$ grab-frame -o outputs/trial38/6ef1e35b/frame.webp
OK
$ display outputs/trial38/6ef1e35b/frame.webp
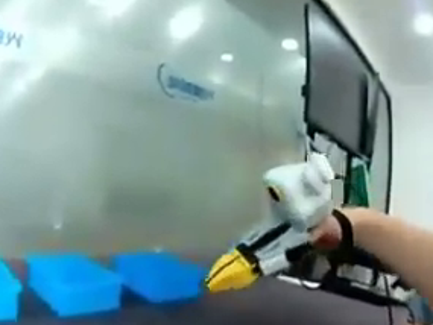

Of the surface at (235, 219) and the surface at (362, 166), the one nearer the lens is the surface at (235, 219).
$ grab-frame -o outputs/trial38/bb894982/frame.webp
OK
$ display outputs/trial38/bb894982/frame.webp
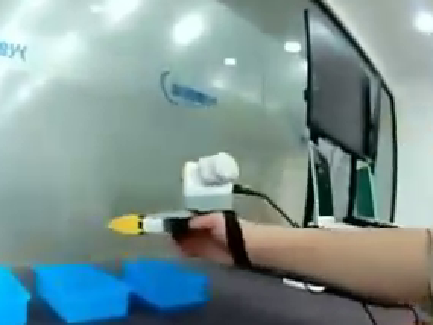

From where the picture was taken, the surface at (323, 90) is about 0.89 metres away.
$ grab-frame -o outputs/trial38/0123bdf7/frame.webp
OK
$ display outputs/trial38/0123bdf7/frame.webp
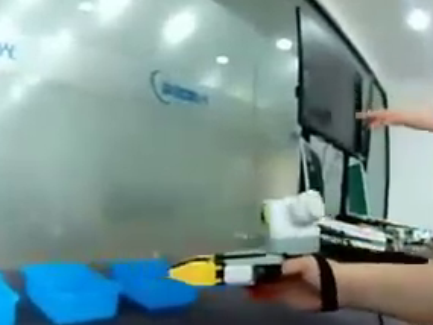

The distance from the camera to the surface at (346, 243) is 0.82 metres.
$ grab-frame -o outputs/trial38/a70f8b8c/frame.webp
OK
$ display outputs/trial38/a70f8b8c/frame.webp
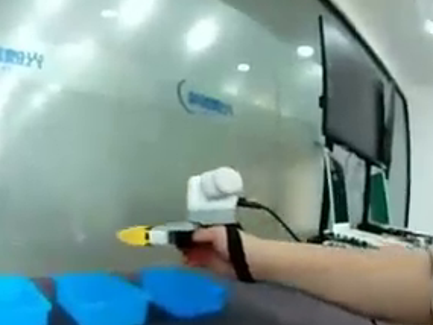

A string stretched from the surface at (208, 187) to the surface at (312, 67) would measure 1.41 metres.
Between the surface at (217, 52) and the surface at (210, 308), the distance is 0.85 metres.
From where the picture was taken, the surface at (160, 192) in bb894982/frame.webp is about 0.93 metres away.
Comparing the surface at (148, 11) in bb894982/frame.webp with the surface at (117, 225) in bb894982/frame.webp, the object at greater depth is the surface at (148, 11) in bb894982/frame.webp.
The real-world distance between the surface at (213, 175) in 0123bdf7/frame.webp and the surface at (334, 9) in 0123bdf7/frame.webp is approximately 1.83 metres.
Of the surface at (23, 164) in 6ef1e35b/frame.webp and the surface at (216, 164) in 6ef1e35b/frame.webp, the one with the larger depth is the surface at (216, 164) in 6ef1e35b/frame.webp.
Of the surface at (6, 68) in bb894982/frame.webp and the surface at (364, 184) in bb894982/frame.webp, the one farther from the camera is the surface at (364, 184) in bb894982/frame.webp.
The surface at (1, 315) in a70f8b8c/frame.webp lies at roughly 0.31 metres from the camera.
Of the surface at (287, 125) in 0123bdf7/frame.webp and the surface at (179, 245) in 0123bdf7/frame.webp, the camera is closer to the surface at (179, 245) in 0123bdf7/frame.webp.
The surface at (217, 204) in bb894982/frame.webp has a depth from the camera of 0.41 metres.
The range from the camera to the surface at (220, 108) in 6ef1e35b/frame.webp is 1.14 metres.
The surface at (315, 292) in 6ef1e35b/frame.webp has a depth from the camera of 0.72 metres.
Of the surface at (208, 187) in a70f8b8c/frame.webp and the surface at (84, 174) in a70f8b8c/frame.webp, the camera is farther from the surface at (84, 174) in a70f8b8c/frame.webp.
